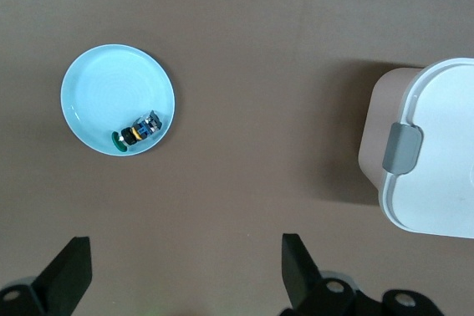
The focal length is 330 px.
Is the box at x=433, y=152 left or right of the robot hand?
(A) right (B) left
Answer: A
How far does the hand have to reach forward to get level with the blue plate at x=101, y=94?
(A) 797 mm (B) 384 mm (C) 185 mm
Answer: B
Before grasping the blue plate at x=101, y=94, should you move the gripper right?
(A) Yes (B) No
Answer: B
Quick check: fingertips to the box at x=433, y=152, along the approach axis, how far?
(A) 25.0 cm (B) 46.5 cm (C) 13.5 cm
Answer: A
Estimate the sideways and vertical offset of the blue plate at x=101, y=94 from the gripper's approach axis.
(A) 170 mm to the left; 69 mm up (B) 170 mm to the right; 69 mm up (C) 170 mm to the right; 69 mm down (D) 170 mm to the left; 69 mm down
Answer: A
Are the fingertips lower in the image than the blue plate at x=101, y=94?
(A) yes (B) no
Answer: A
